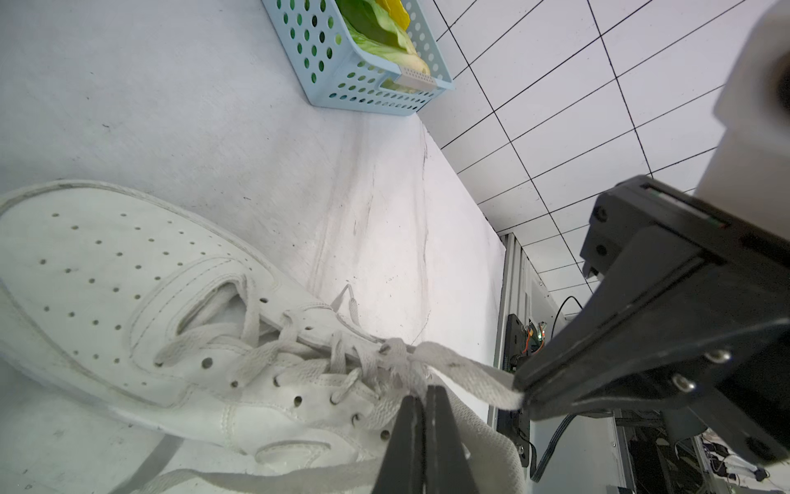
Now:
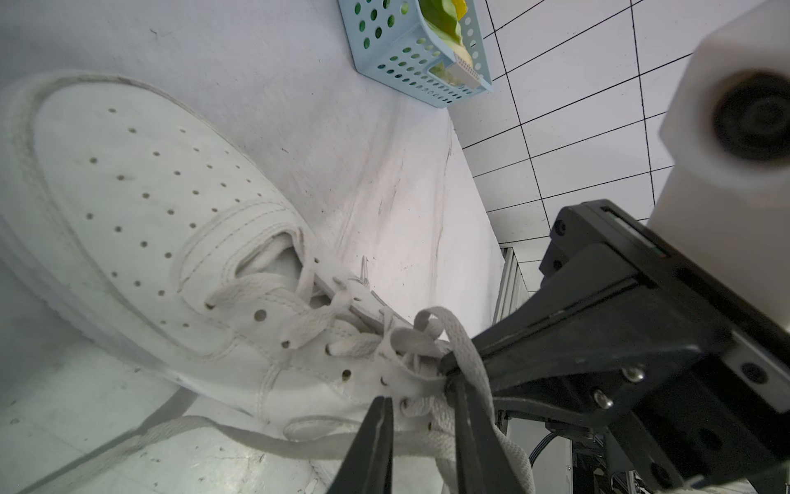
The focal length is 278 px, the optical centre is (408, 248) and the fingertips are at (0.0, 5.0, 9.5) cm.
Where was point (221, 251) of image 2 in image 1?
[164, 314]
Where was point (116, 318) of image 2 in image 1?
[87, 387]
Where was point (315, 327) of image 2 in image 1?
[257, 364]
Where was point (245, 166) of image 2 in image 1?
[189, 229]
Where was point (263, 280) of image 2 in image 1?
[203, 331]
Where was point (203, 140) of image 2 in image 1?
[144, 217]
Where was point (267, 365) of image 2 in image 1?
[223, 405]
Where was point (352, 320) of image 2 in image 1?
[297, 350]
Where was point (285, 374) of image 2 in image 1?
[240, 410]
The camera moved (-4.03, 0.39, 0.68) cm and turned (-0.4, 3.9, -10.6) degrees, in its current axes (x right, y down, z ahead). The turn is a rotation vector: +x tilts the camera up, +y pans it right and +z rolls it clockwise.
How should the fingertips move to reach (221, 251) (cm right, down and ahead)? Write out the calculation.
Same point in image 1: (164, 314)
Lens distortion: small
Corrected for the turn = (164, 314) rotated by (0.4, -3.9, 10.6) degrees = (120, 265)
Shift in x = 120 - 221 = -101 px
Pixels from centre = 120 - 408 = -288 px
Depth = (focal length * move right - pixels from centre * move ahead) / shift = (278 * (-4.03) - (-288) * 0.68) / (-101) = (-1120.34 - (-195.84)) / (-101) = -924.5 / (-101) = 9.2 cm
Right of the camera = (x - centre x) * depth / focal length = (221 - 408) * 9.2 / 278 = -6.2 cm
Down from the camera = (y - centre y) * depth / focal length = (251 - 248) * 9.2 / 278 = 0.1 cm
From the fingertips = (right, down, depth) - fingertips = (-6.2, 0.1, 9.2) - (0.0, 5.0, 9.5) = (-6.2, -4.9, -0.3) cm
If I closed now, would that point be between the fingertips? no
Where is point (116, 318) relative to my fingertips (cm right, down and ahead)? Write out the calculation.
Same point in image 1: (87, 387)
Lens distortion: small
Corrected for the turn = (87, 387) rotated by (0.4, -3.9, 10.6) degrees = (17, 329)
Shift in x = 17 - 116 = -99 px
Pixels from centre = 17 - 408 = -391 px
Depth = (focal length * move right - pixels from centre * move ahead) / shift = (278 * (-4.03) - (-391) * 0.68) / (-99) = (-1120.34 - (-265.88)) / (-99) = -854.46 / (-99) = 8.6 cm
Right of the camera: about -9.1 cm
Down from the camera: about 2.0 cm
From the fingertips = (right, down, depth) - fingertips = (-9.1, 2.0, 8.6) - (0.0, 5.0, 9.5) = (-9.1, -3.0, -0.9) cm
If I closed now, would that point be between the fingertips? no
